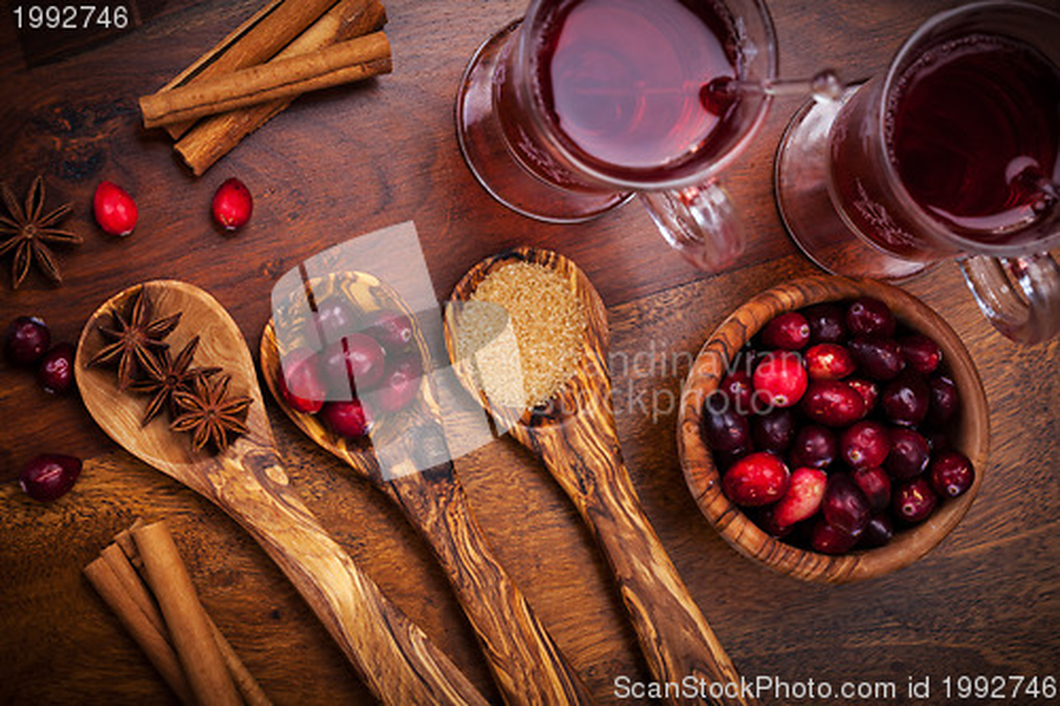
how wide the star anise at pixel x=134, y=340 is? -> approx. 1.2 inches
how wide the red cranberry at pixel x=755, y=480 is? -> approx. 0.6 inches
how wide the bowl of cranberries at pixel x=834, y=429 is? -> approx. 3.9 inches
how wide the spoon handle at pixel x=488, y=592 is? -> approx. 0.7 inches
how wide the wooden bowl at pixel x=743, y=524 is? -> approx. 3.9 inches
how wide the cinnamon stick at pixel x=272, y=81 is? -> approx. 0.4 inches
